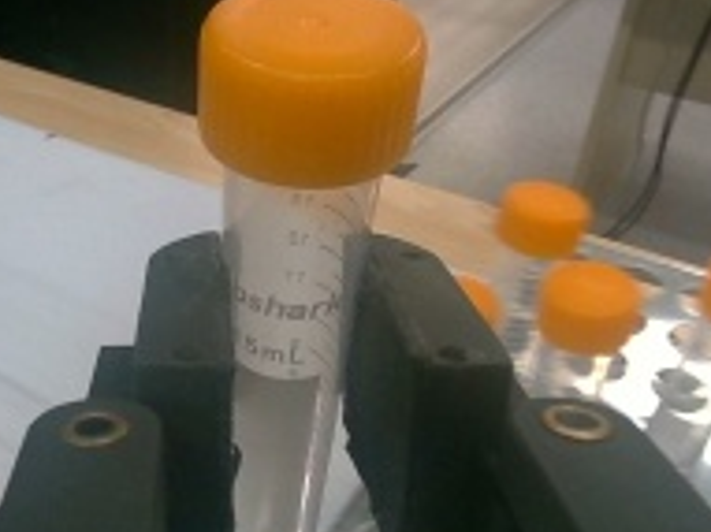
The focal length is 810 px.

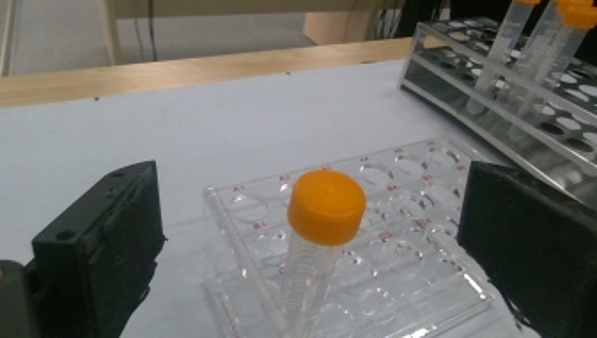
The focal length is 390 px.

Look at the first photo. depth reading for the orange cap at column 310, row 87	0.068 meters
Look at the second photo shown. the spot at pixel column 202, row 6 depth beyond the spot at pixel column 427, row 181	1.255 meters
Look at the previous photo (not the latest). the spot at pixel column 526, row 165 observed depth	1.972 meters
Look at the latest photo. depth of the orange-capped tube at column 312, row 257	0.112 meters
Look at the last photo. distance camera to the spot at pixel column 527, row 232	0.085 meters
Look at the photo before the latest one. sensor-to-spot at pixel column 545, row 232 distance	0.203 meters
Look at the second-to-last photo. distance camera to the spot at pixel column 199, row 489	0.077 meters
